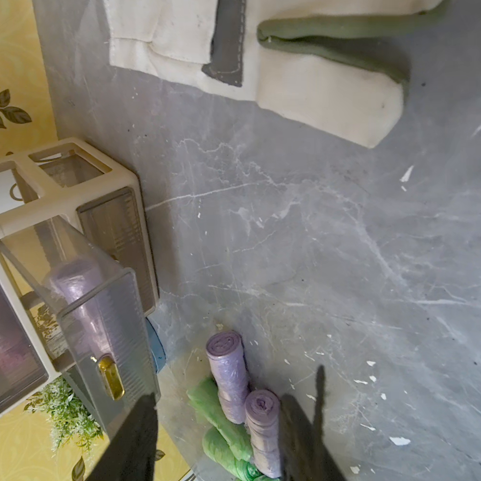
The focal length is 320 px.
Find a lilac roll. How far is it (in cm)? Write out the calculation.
Pixel: (222, 347)
Edges: (221, 332), (238, 423)
Span in the image = √((238 - 221)² + (423 - 332)²) = 93 px
True span ≈ 10.2 cm
Distance = focal length × true span / span in the image = 320 × 10.2 / 93 = 35.1 cm
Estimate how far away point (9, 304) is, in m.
0.32
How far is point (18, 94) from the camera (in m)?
0.50
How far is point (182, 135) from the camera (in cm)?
28.0
